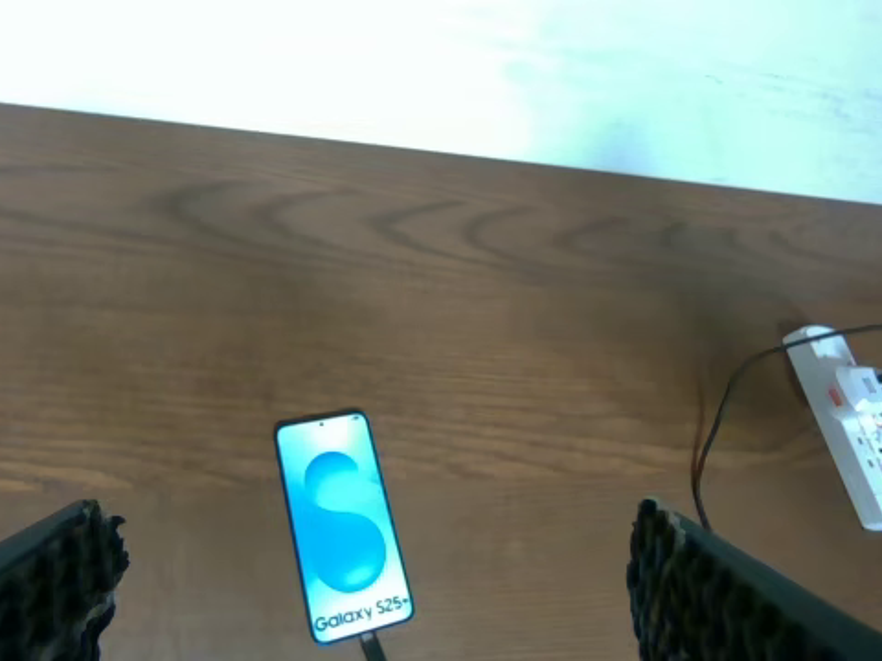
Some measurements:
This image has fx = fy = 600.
Q1. Measured only along the gripper's pointing direction, how far away from the fingertips is the phone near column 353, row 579?
a. 23 cm b. 34 cm
A1. a. 23 cm

Q2. hmm, the phone... left of my hand or right?
a. left b. right
A2. a. left

Q3. Give the vertical distance between the gripper's pointing direction and the phone in the hand-mounted camera view.
a. up 27 cm b. down 27 cm
A3. b. down 27 cm

